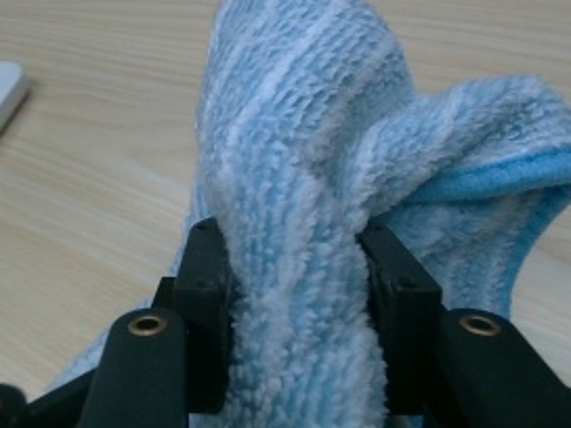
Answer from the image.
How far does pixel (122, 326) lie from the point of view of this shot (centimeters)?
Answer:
about 6.6 cm
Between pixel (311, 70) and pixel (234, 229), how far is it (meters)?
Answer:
about 0.031 m
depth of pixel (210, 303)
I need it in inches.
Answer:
about 2.7 in
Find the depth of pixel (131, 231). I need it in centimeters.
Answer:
about 17.6 cm
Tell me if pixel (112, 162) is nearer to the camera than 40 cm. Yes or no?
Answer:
yes
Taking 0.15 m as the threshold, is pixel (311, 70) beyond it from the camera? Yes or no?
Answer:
no
